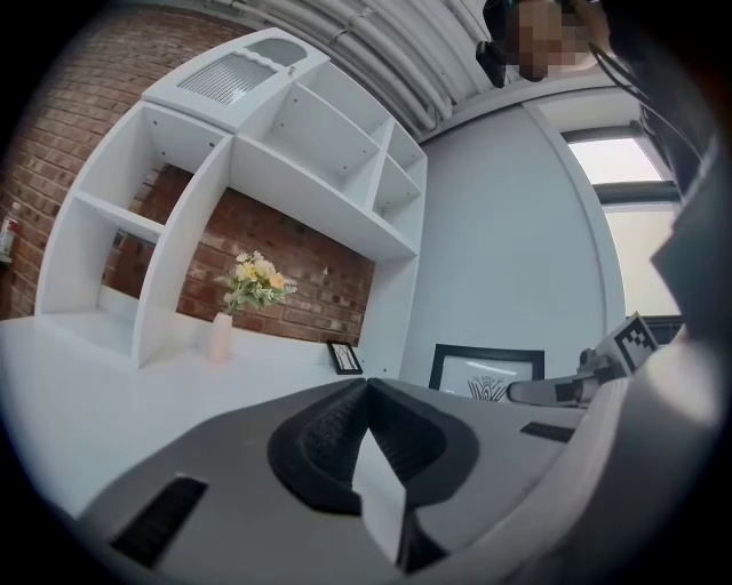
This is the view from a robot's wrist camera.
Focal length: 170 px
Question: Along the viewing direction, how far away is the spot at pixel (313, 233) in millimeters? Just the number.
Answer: 705

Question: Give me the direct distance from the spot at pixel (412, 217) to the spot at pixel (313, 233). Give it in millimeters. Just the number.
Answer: 437

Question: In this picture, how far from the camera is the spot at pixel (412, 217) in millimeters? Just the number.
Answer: 716

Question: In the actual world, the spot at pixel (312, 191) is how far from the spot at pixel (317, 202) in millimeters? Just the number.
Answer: 48

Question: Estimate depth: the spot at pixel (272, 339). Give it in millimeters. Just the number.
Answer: 512

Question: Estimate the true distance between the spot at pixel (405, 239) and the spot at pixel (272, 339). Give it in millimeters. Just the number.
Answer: 576

